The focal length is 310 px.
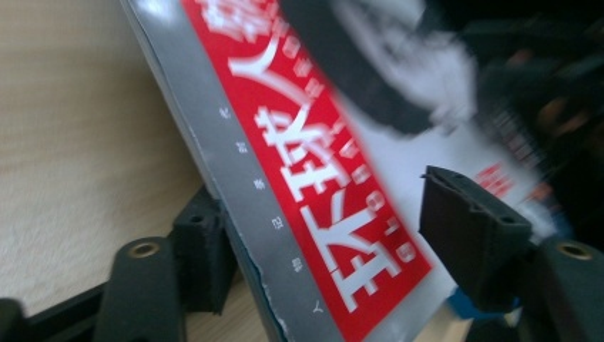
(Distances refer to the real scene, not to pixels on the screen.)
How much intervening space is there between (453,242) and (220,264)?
0.203ft

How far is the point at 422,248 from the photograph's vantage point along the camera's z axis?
0.375 ft

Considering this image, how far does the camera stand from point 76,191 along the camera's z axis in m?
0.109

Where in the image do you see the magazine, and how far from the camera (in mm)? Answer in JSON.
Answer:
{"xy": [299, 185], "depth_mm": 88}

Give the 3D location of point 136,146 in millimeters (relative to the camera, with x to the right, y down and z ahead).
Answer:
(-69, -10, 129)

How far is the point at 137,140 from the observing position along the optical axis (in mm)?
130

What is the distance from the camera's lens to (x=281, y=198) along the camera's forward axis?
100 millimetres

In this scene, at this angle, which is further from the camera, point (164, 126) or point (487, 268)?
point (164, 126)

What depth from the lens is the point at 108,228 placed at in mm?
110

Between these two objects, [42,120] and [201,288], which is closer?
[201,288]

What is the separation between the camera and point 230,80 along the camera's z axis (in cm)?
8.7

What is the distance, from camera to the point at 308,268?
0.287 feet

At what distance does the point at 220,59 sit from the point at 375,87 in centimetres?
8.5

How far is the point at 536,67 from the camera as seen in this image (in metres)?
0.198

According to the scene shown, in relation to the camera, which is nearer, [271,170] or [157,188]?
[271,170]

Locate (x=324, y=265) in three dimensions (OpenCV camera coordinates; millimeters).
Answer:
(7, 31, 100)

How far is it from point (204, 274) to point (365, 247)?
0.063 metres
